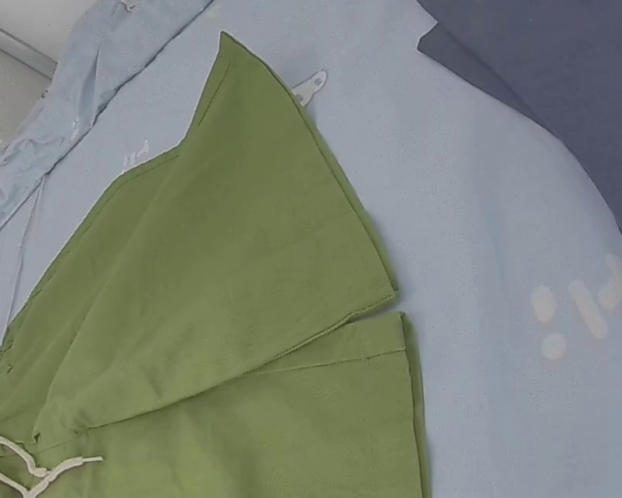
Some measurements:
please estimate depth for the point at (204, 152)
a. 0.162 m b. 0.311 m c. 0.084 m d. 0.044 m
b.
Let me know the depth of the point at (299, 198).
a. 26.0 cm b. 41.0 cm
a.
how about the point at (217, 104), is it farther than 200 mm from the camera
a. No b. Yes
b.
